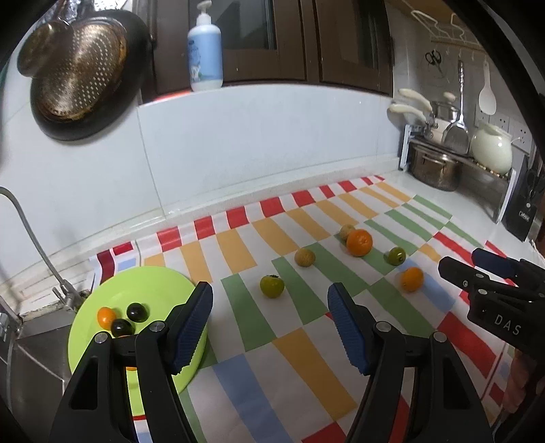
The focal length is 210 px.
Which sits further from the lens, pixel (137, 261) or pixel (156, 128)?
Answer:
pixel (137, 261)
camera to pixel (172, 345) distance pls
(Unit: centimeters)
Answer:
6.4
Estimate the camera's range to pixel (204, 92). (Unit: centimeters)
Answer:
27.5
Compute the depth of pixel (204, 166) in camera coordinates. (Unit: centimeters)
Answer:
34.6
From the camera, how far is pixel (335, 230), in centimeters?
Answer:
35.5
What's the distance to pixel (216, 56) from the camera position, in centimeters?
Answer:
25.4
